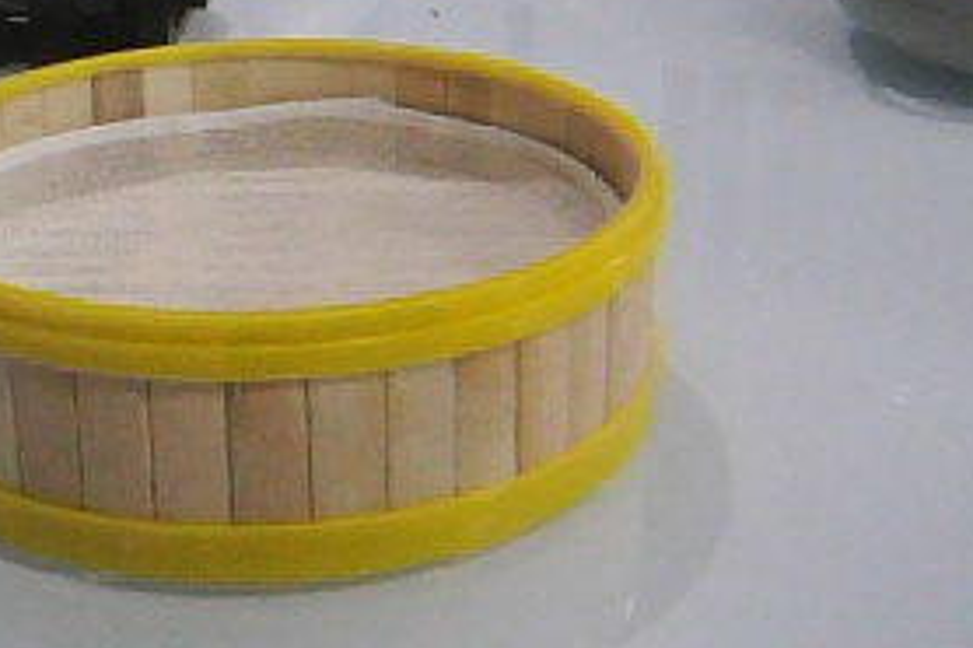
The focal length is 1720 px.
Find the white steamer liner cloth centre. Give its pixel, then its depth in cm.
(201, 208), 54.3 cm
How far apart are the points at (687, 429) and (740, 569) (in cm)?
6.7
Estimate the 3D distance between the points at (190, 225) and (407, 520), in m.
0.162
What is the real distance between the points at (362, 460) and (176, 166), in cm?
20.2
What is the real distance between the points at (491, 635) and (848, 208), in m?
0.290
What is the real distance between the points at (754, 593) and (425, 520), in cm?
8.0
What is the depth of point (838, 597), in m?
0.405
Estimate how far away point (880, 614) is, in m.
0.398
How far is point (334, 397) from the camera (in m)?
0.387
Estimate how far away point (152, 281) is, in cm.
49.0
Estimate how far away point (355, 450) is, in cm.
39.2
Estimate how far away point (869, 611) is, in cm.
40.0
